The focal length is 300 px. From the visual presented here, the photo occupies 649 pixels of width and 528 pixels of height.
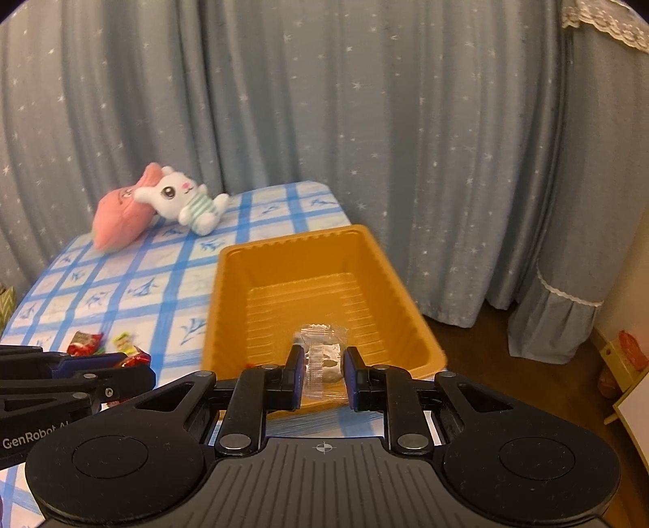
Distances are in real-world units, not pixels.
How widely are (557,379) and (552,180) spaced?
856 mm

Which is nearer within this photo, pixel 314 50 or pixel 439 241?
pixel 314 50

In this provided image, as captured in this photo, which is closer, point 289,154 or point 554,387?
point 289,154

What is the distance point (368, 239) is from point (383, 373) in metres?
0.330

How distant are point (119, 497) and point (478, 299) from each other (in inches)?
53.10

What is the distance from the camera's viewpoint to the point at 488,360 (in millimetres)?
1159

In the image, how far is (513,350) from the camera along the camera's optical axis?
1156 mm

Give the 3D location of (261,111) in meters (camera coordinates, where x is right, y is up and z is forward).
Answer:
(-0.164, 0.444, 0.697)

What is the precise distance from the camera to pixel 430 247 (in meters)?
1.148

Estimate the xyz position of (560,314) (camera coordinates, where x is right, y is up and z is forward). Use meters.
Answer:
(0.948, -0.132, 0.937)

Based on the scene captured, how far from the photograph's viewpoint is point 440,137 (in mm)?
877

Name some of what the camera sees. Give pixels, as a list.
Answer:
- clear-wrapped snack (323,358)

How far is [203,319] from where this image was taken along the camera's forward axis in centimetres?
40.2

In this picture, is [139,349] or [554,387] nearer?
[139,349]

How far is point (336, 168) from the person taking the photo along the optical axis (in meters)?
0.863

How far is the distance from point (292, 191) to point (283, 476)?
0.753 m

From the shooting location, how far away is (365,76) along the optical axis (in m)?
0.681

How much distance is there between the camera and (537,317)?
39.87 inches
